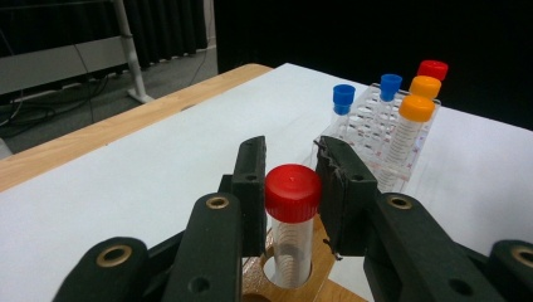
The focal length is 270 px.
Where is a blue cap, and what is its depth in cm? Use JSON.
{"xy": [343, 91], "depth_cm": 20.7}
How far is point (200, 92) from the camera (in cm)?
50.8
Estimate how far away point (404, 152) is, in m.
0.203
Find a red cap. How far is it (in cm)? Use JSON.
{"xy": [293, 185], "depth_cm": 8.8}
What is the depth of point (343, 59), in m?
1.024
